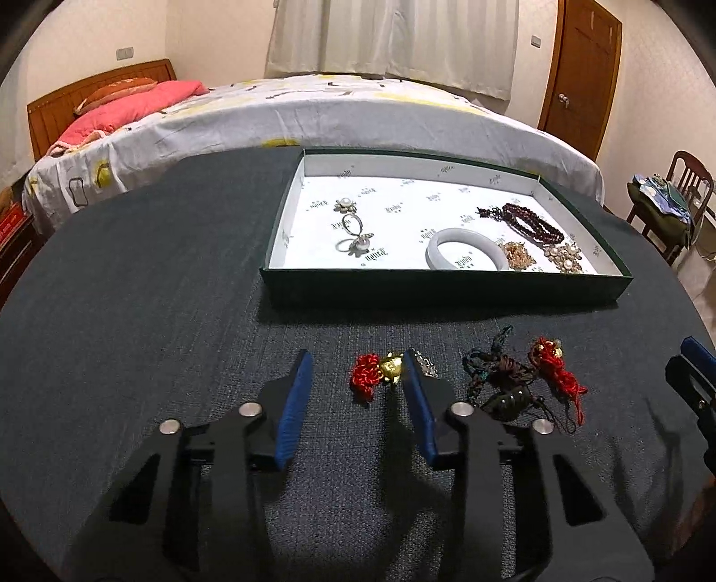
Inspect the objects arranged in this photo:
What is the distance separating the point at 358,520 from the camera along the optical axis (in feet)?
0.292

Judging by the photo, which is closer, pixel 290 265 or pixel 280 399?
pixel 280 399

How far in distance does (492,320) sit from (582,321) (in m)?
0.098

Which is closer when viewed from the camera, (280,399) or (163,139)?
(280,399)

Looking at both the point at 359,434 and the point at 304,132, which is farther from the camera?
the point at 304,132

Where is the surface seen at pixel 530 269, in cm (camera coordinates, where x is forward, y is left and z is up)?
(21.3, -15.5, 1.8)

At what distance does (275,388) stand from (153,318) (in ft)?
0.438

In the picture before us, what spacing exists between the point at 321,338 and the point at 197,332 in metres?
0.080

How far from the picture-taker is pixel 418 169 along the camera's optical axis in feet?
1.012

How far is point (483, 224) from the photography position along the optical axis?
0.256 meters

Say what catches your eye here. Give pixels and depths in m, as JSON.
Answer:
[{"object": "tray", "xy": [448, 287], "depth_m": 0.158}, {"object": "red-and-gold charm", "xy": [378, 369], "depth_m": 0.137}]

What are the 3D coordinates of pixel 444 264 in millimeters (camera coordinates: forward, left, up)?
(202, -66, 19)

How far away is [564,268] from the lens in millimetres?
213

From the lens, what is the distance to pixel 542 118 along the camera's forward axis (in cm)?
151.3

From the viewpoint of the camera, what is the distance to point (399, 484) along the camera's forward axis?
10.2 cm

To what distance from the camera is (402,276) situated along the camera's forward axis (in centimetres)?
14.9

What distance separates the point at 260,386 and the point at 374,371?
60 mm

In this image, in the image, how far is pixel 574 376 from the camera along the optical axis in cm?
14.0
